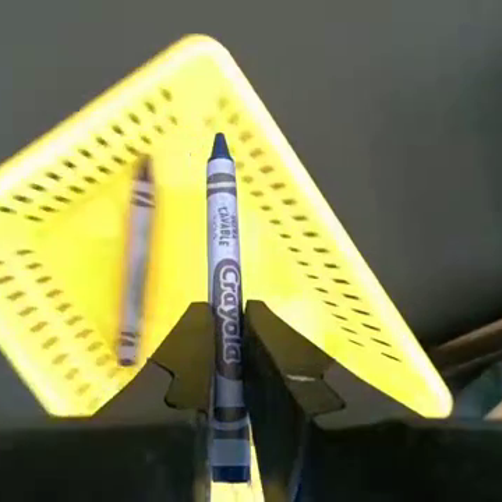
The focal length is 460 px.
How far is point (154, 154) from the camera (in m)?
0.20
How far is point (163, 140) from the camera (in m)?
0.20
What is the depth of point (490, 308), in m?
0.22
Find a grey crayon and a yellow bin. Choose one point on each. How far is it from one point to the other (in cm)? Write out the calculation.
Grey crayon: at (142, 187), depth: about 19.8 cm
Yellow bin: at (25, 239), depth: about 19.7 cm
Offset across the image: about 5.6 cm
Depth offset = 19.8 - 19.7 = 0.1 cm
Distance = sqrt(offset across the image^2 + depth offset^2) = sqrt(5.6^2 + 0.1^2) = 5.6 cm
